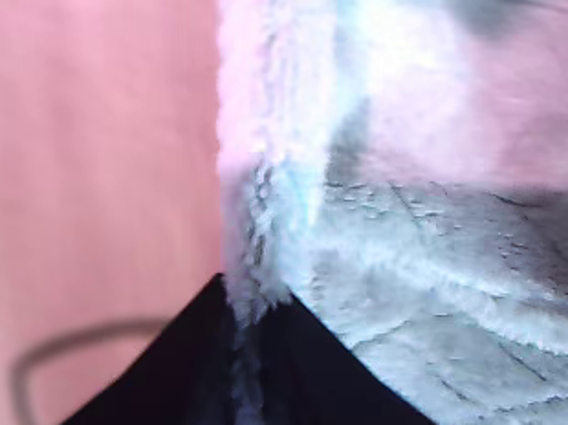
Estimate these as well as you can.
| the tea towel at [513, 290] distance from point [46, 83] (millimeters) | 104 |
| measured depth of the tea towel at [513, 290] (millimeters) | 163 |
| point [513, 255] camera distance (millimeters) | 163 |
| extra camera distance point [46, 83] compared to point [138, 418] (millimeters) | 86 |
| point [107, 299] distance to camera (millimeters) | 180 |
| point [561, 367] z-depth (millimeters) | 167 |
